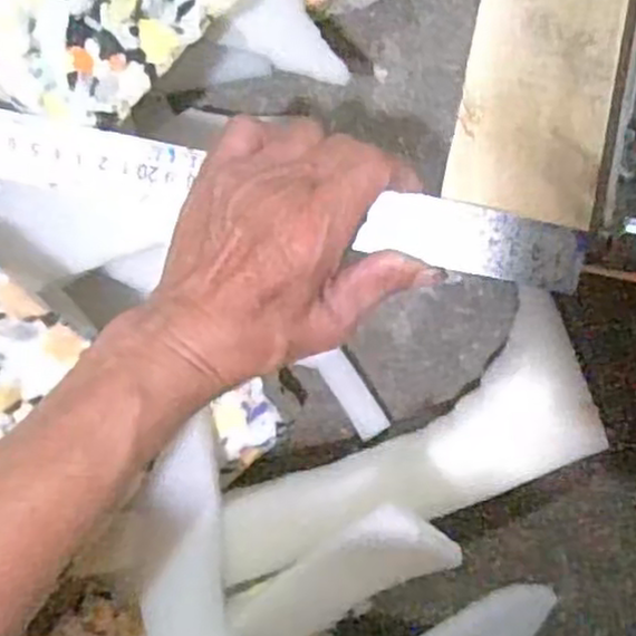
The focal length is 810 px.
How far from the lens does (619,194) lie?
13.30 inches

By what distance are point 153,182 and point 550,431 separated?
233 millimetres

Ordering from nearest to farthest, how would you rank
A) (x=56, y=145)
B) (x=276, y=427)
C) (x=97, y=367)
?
(x=97, y=367)
(x=56, y=145)
(x=276, y=427)

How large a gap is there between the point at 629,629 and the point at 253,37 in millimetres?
387

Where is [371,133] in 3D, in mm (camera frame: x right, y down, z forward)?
(31, -107, 464)

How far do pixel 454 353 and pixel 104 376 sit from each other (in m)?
0.21

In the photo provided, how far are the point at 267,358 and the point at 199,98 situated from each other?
0.21 metres

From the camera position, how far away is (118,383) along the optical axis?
32.4 centimetres

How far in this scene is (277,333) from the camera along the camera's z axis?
1.123 ft

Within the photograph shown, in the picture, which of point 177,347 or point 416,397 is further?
point 416,397

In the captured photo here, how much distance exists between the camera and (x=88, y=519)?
304mm

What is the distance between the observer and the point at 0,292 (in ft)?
1.30

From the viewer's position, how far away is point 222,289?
0.34 m

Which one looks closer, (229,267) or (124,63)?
(229,267)

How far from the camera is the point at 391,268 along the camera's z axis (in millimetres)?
355

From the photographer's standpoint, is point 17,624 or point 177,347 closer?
point 17,624

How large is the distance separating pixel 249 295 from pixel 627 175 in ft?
0.56

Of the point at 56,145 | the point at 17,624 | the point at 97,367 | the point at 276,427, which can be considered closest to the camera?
the point at 17,624

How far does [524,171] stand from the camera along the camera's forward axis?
35.9cm

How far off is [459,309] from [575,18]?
0.17 m

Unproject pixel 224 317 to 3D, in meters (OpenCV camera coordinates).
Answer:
(-0.038, -0.001, 0.334)

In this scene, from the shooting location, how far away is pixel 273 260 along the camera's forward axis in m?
0.33

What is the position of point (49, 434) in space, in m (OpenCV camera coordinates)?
(-0.098, 0.042, 0.310)
